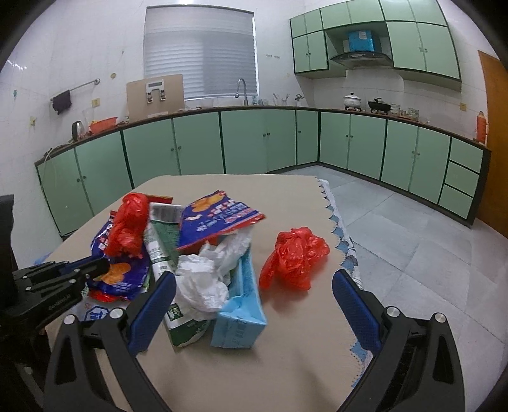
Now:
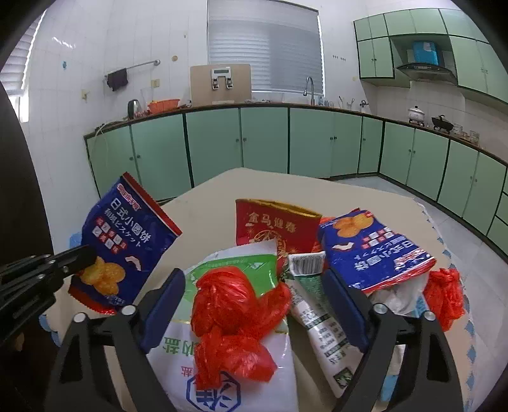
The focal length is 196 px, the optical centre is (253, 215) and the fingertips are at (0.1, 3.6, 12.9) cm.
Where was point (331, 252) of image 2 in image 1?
[181, 223]
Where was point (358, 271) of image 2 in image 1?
[198, 231]
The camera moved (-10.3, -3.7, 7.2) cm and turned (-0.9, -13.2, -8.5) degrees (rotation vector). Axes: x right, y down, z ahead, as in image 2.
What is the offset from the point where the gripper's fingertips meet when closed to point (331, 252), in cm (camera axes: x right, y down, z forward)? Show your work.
Same point in image 1: (181, 223)
Lens distortion: too large to triangulate
Estimated depth ≈ 16.7 cm
Right of the camera ≈ 7.1 cm
Down from the camera ≈ 3.3 cm
Offset = (right, down, depth) - fingertips = (7.1, 3.3, 16.7) - (0.1, 3.6, 12.9) = (7.0, -0.3, 3.8) cm
Between the fingers? no
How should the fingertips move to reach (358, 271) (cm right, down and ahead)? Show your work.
Same point in image 1: (198, 231)
Lens distortion: too large to triangulate
Estimated depth ≈ 13.8 cm
Right of the camera ≈ 8.5 cm
Down from the camera ≈ 4.5 cm
Offset = (right, down, depth) - fingertips = (8.5, 4.5, 13.8) - (0.1, 3.6, 12.9) = (8.4, 0.9, 0.9) cm
Between the fingers? no
